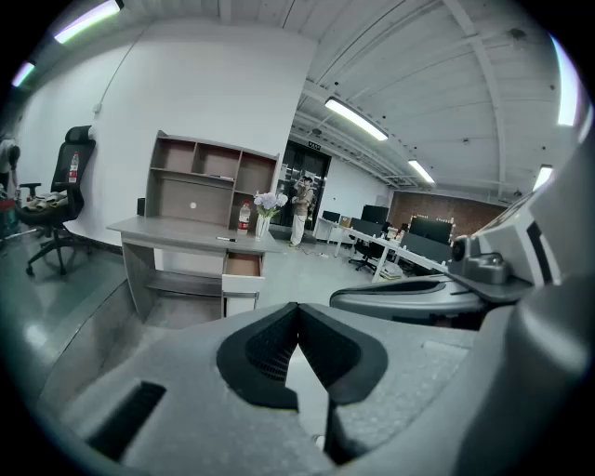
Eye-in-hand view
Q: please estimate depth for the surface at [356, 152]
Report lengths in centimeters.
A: Its depth is about 341.8 centimeters.
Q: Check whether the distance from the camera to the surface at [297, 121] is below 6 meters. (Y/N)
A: Y
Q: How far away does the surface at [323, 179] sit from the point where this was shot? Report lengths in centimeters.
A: Maybe 403.0 centimeters.
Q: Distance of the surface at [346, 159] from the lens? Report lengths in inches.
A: 152.6 inches.
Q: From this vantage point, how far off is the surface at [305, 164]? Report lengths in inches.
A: About 147.6 inches.
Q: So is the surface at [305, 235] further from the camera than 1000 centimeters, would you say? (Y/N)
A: N
